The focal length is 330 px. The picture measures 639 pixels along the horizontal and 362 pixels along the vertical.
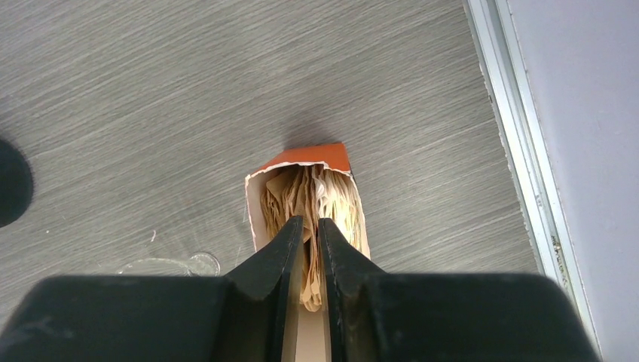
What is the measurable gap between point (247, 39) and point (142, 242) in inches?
8.24

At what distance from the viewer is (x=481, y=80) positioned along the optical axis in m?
0.27

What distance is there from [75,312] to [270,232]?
0.15 meters

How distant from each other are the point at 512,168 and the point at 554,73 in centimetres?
8.7

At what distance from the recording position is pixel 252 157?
290 millimetres

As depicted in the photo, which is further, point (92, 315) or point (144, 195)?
point (144, 195)

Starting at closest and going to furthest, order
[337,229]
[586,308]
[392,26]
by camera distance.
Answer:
[337,229], [392,26], [586,308]

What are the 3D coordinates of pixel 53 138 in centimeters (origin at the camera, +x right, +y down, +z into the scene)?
(-23.4, -4.2, 28.8)

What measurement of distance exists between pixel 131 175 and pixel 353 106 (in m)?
0.21

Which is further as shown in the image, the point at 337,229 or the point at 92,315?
the point at 337,229

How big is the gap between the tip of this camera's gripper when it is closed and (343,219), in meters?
0.03

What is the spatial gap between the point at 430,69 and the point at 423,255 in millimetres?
167

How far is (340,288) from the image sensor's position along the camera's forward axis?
7.1 centimetres

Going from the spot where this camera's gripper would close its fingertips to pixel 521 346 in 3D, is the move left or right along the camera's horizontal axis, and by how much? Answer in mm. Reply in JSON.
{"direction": "right", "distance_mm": 22}

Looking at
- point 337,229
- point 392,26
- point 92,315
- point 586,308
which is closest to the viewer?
point 92,315

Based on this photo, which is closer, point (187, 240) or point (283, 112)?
point (283, 112)

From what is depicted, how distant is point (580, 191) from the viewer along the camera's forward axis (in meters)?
0.30

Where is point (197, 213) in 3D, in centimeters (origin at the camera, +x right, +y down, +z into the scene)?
(-10.9, 2.6, 30.1)

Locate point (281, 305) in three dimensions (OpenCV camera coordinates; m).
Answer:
(-0.008, 0.027, 0.074)

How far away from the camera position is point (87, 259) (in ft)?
1.02

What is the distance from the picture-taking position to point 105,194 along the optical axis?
298mm

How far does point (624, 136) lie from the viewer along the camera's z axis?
240mm

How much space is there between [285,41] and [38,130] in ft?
0.77

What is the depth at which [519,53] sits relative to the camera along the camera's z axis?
280 millimetres

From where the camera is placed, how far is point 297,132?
285mm

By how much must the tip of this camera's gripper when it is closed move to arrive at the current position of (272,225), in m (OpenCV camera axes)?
(-0.021, 0.004, 0.031)

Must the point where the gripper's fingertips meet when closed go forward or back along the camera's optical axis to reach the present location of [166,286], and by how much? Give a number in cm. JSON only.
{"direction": "back", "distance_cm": 11.6}
